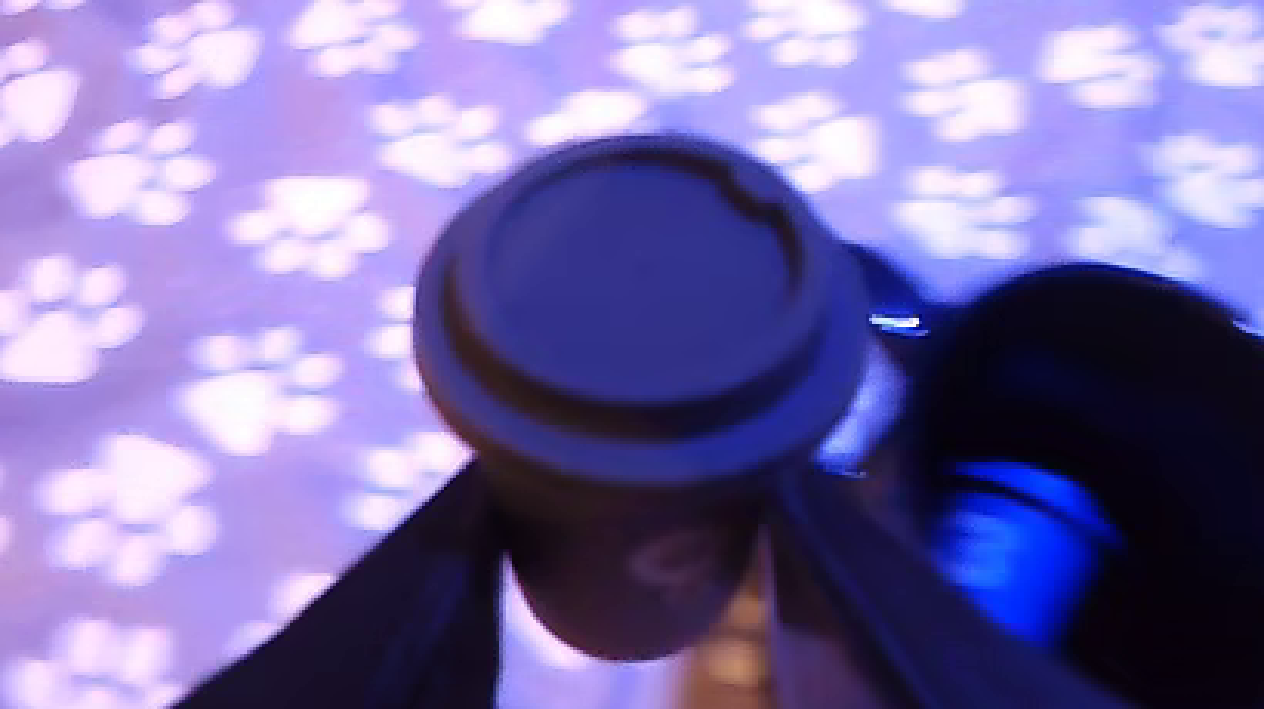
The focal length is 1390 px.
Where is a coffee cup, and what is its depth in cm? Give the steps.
Position in the image: (639, 303)
Edges: (555, 151), (748, 550)
Size in the image = sqrt((748 - 555)^2 + (550 - 151)^2) = 443 px
Real size ≈ 3.7 cm
Depth = focal length * real size / size in the image = 1390 * 3.7 / 443 = 11.6 cm
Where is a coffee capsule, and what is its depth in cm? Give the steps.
Position in the image: (1018, 556)
Edges: (948, 503), (1090, 583)
Size in the image = sqrt((1090 - 948)^2 + (583 - 503)^2) = 163 px
Real size ≈ 3.2 cm
Depth = focal length * real size / size in the image = 1390 * 3.2 / 163 = 27.3 cm
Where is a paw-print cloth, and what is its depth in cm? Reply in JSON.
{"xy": [192, 57], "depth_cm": 36.6}
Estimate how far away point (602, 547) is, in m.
0.109
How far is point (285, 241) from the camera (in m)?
0.336
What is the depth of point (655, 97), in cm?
37.6
